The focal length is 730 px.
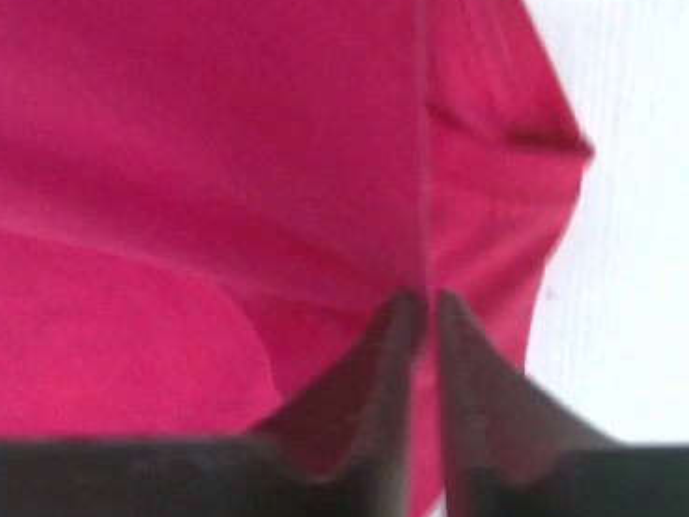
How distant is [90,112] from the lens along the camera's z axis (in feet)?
0.715

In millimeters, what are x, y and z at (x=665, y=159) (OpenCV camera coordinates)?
(123, -38, 265)

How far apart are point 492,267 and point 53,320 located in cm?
15.9

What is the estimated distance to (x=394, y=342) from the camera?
4.37 inches

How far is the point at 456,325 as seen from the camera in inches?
4.63

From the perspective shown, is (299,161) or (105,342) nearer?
(299,161)

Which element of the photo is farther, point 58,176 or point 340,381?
point 58,176

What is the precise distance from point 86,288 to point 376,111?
0.125 m

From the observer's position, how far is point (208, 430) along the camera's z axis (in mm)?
307

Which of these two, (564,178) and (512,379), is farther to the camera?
(564,178)

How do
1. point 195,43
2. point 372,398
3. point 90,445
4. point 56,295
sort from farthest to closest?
point 56,295 > point 195,43 > point 372,398 > point 90,445

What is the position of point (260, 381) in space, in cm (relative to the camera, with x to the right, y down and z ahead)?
(-3.2, 4.8, 29.5)

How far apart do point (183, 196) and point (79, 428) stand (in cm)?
12.2

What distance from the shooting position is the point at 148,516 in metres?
0.032

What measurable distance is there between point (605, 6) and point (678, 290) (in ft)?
0.432

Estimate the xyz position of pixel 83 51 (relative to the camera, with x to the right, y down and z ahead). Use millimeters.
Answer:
(-73, -59, 211)

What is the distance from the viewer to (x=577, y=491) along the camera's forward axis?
1.21 inches

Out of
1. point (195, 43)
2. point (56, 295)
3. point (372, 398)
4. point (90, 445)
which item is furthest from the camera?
point (56, 295)

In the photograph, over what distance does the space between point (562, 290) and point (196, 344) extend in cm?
14.6

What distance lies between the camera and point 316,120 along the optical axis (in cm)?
22.0

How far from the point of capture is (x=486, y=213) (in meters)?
0.253

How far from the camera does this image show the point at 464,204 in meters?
0.251

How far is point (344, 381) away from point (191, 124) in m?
0.144
